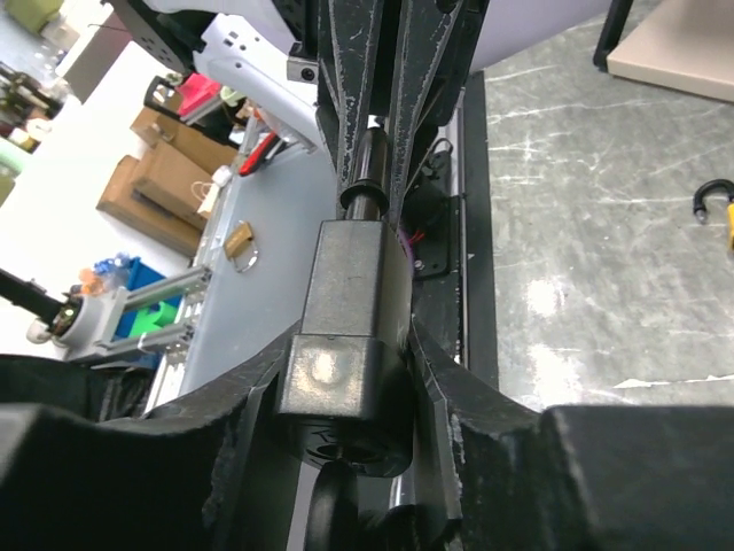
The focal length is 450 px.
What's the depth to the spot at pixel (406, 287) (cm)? Depth: 12.3 cm.
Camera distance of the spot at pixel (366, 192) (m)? Around 0.125 m.
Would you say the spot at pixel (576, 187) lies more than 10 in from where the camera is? yes
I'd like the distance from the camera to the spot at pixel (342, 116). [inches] Looks like 5.7 in.
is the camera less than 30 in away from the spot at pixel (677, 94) yes
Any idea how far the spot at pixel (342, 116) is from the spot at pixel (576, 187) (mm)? Around 423 mm, point to point.
